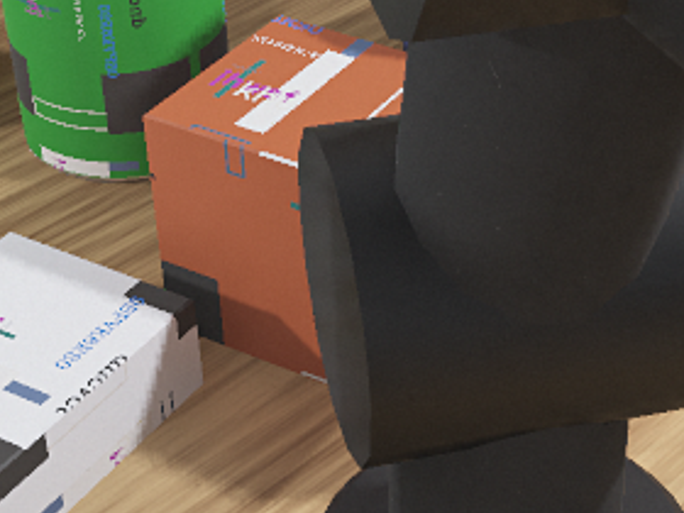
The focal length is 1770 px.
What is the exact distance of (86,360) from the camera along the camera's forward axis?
0.491m

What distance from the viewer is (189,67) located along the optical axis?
60.0 centimetres

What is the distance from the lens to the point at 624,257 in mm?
330

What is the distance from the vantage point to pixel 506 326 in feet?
1.116

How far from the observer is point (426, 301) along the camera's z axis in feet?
1.104

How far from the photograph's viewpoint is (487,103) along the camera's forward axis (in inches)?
11.42

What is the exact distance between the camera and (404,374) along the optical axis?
340 mm
